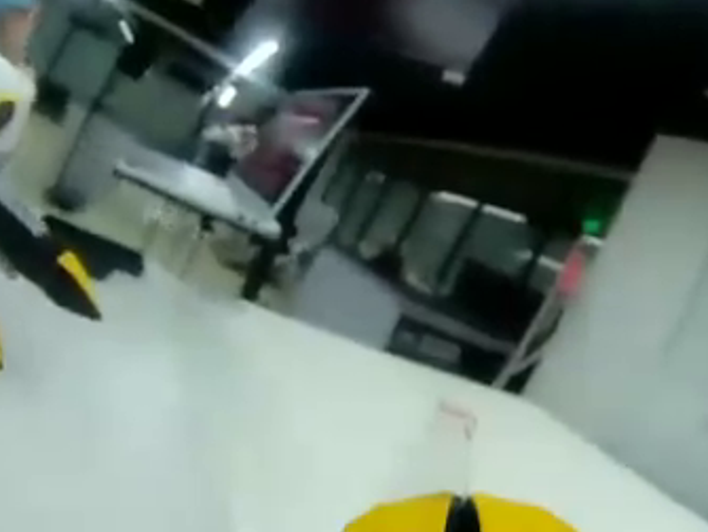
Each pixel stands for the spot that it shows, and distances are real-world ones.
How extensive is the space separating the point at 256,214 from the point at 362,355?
34.3 centimetres

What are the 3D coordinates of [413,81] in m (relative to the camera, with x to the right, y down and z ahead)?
(0.082, -0.287, 0.641)

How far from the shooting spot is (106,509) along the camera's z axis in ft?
0.67

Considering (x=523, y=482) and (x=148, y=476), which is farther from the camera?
(x=523, y=482)

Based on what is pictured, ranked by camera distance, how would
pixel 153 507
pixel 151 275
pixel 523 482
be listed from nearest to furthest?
pixel 153 507 → pixel 523 482 → pixel 151 275

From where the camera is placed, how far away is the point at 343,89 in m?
0.74

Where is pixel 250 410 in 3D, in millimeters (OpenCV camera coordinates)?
(-109, 143, 425)

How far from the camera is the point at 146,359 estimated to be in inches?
16.02

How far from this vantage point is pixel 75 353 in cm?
33.5

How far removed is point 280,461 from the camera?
35.9 cm

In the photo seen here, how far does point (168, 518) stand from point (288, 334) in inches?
19.89

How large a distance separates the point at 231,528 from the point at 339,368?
450mm

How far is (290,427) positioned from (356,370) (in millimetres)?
303

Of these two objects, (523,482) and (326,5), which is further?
(326,5)

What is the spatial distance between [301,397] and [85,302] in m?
0.29

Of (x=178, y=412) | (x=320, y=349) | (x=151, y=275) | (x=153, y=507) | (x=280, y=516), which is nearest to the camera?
(x=153, y=507)

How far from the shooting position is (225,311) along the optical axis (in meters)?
0.68

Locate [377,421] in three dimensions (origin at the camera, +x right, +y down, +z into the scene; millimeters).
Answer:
(26, 203, 557)

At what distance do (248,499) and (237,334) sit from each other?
34.2cm

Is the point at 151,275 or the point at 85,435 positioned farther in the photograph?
the point at 151,275

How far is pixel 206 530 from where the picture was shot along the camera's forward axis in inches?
9.20

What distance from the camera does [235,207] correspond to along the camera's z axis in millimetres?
680

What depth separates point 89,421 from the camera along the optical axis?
271mm
